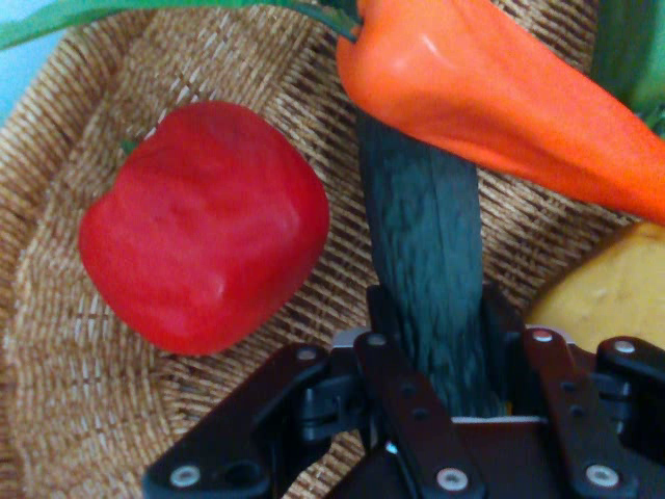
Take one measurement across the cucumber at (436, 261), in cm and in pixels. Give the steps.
True size ≈ 3.1 cm
Opposite edges: (376, 270), (482, 255)
Size in pixels = sqrt((482 - 376)^2 + (270 - 255)^2) = 107 px
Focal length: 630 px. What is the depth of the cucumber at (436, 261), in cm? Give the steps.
Depth = focal length * true size / size in pixels = 630 * 3.1 / 107 = 18.3 cm
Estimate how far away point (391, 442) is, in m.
0.111
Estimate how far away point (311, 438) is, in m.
0.142
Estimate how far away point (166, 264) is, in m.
0.182
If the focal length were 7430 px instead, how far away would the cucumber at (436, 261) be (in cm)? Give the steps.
Depth = focal length * true size / size in pixels = 7430 * 3.1 / 107 = 215.3 cm
